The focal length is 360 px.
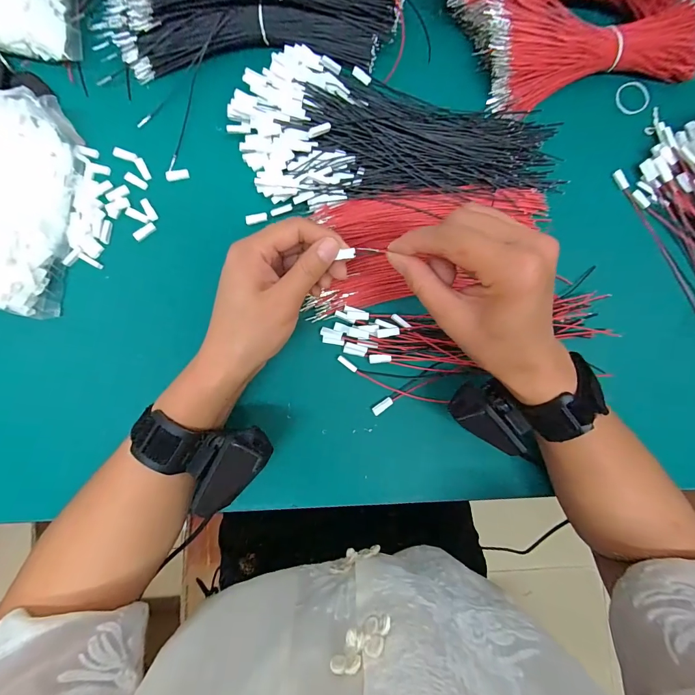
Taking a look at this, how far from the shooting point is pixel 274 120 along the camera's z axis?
30.8 cm

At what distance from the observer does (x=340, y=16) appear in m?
0.323

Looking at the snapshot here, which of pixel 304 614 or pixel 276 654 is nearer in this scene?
pixel 276 654

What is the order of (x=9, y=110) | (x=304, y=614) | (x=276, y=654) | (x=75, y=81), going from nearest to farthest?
(x=276, y=654) < (x=304, y=614) < (x=9, y=110) < (x=75, y=81)

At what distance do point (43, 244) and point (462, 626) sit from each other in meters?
0.423

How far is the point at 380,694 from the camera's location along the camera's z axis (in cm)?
18.3

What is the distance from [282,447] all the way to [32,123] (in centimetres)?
34.2

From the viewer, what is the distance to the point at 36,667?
20.0 centimetres

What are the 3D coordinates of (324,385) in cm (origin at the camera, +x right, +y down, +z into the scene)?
(-2.1, 3.4, 32.4)

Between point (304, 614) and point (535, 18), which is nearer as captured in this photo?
point (304, 614)

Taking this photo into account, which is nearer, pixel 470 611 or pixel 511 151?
pixel 470 611

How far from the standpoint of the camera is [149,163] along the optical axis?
1.089 feet

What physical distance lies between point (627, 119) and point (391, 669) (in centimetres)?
52.7

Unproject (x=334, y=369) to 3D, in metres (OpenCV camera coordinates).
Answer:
(-0.012, 0.020, 0.325)

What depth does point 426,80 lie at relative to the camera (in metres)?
0.360

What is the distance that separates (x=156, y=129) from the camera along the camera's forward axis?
1.107ft

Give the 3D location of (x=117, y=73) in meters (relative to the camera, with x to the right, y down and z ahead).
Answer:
(-0.211, -0.251, 0.334)

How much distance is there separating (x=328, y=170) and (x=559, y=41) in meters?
0.243

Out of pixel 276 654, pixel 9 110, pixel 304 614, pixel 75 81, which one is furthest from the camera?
pixel 75 81

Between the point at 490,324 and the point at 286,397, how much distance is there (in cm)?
18.4

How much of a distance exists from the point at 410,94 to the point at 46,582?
49.4 cm

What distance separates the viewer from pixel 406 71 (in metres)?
0.355

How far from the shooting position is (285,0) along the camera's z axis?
12.40 inches
